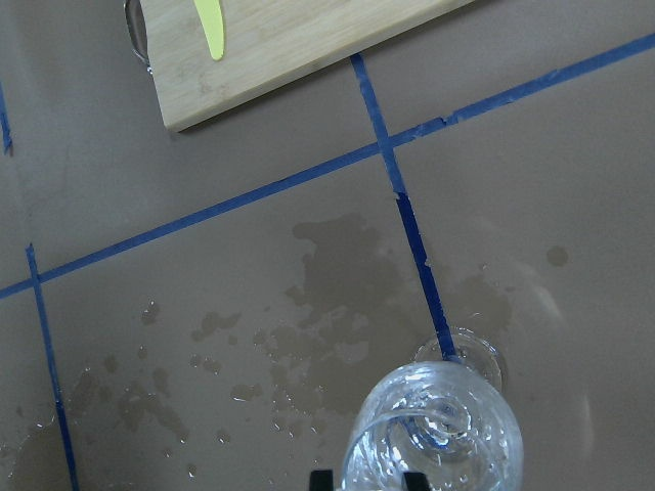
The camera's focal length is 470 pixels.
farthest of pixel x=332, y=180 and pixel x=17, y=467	pixel x=17, y=467
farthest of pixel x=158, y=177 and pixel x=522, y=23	pixel x=158, y=177
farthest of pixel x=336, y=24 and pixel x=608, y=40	pixel x=336, y=24
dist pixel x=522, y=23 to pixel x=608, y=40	6.1 cm
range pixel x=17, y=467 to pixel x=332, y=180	45.8 cm
